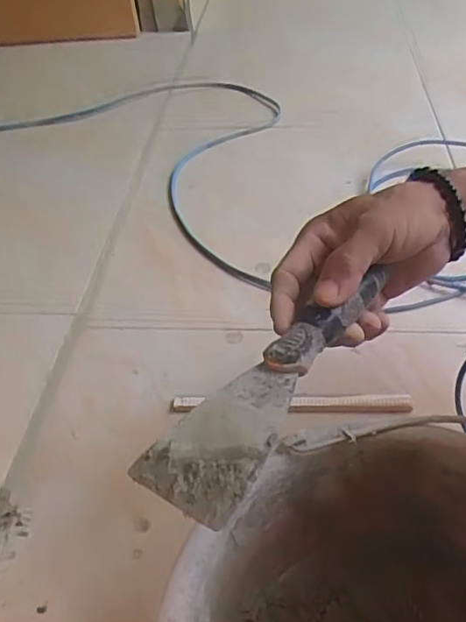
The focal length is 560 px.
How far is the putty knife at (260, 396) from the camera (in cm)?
31.6
